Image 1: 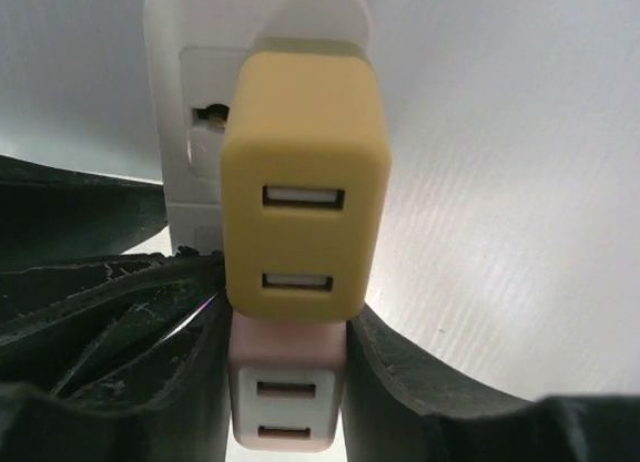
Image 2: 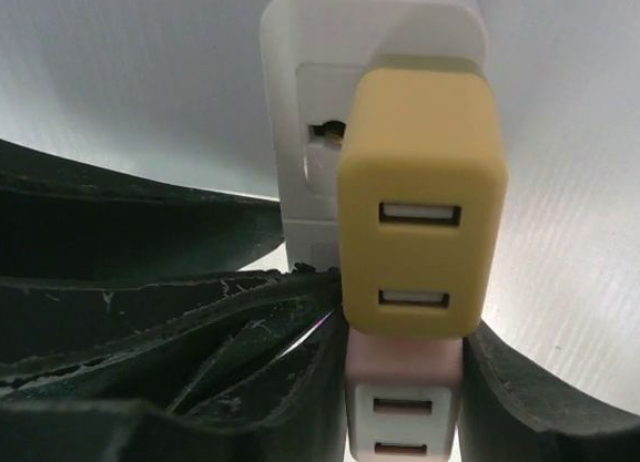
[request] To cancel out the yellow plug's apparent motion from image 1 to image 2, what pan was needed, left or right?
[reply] Right
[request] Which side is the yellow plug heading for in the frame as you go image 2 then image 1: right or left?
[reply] Left
